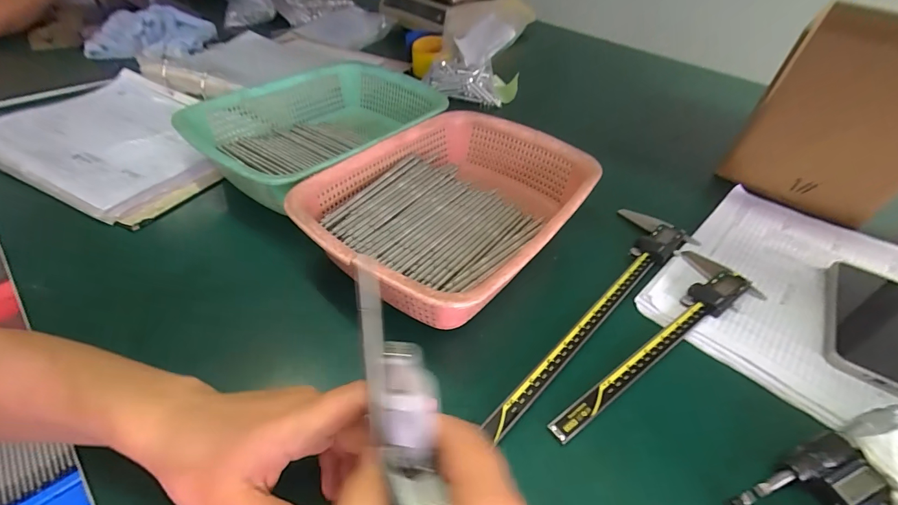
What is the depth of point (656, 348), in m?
0.359
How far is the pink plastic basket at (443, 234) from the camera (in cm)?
42.5
